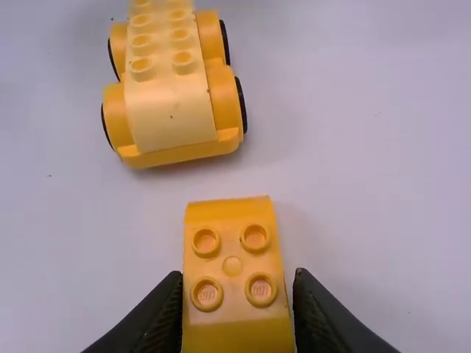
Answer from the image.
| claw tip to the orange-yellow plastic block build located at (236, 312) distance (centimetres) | 1.4 |
